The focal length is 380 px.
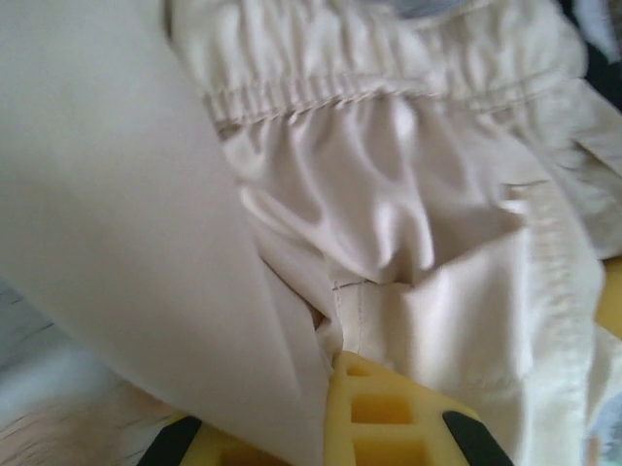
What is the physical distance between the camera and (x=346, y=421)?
0.062 metres

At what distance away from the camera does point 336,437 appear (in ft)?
0.189

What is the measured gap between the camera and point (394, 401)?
0.071 meters

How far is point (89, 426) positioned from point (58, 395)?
14 mm

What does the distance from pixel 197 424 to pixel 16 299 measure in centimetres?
8.7

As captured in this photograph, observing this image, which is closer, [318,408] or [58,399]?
[318,408]

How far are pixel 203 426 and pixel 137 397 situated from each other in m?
0.082

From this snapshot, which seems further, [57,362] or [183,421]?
[57,362]

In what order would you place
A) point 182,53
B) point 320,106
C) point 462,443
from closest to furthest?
point 462,443 < point 182,53 < point 320,106

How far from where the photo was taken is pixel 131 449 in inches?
4.93

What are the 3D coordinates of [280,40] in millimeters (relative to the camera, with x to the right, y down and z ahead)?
(-14, -82, 159)

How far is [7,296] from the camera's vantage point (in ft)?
0.364

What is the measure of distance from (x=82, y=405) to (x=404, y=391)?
105 mm

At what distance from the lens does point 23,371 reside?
0.111m

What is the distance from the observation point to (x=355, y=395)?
0.071 m

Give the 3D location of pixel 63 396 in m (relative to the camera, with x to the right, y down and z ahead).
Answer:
(-0.078, 0.051, 0.116)

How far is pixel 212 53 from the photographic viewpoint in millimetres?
146

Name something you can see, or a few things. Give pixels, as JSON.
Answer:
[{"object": "cream cloth", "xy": [389, 222]}]
